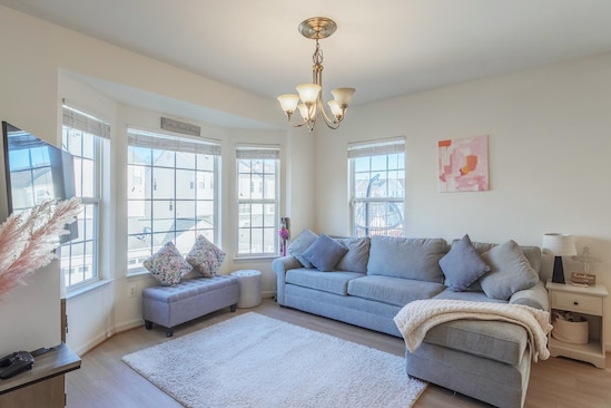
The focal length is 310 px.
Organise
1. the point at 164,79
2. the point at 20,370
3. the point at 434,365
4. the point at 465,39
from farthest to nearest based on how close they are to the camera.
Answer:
the point at 164,79 → the point at 465,39 → the point at 434,365 → the point at 20,370

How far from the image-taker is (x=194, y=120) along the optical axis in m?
3.96

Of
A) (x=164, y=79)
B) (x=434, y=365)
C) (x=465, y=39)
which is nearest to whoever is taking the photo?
(x=434, y=365)

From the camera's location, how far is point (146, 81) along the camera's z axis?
9.80 feet

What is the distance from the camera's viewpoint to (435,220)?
372 cm

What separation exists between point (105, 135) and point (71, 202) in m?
2.43

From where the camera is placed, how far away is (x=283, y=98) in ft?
7.76

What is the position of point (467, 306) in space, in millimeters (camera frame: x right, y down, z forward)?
(1156, 725, 2158)

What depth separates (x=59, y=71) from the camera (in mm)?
2487

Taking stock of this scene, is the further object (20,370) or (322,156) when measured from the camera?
(322,156)

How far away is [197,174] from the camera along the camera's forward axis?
13.5 ft

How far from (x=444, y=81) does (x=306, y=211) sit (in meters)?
2.47

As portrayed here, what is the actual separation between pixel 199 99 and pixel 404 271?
2925 mm

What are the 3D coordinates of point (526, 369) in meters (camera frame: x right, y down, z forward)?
(1.47, 1.10, 2.00)

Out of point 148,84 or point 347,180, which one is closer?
point 148,84

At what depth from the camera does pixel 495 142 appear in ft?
11.0

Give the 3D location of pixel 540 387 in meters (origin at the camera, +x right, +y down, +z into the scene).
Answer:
(1.72, 1.34, 2.20)

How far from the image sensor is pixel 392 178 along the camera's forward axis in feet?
13.6

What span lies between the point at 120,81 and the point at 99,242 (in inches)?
62.0

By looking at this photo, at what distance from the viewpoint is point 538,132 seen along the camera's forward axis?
3.12 metres

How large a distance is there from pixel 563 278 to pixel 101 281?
4.40 metres

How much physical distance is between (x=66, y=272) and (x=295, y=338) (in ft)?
7.09

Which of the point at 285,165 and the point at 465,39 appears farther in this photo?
the point at 285,165
